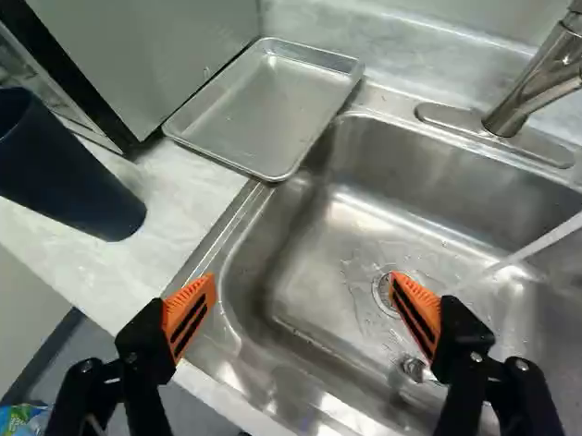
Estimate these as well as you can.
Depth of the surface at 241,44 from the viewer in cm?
The surface at 241,44 sits 44.1 cm from the camera.
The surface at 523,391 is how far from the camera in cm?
The camera is separated from the surface at 523,391 by 7.9 cm.
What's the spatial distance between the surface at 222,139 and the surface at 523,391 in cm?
The surface at 222,139 and the surface at 523,391 sit about 42.3 cm from each other.
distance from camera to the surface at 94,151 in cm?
The camera is separated from the surface at 94,151 by 38.8 cm.
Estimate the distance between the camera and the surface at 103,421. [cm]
The distance between the lens and the surface at 103,421 is 9.6 cm.
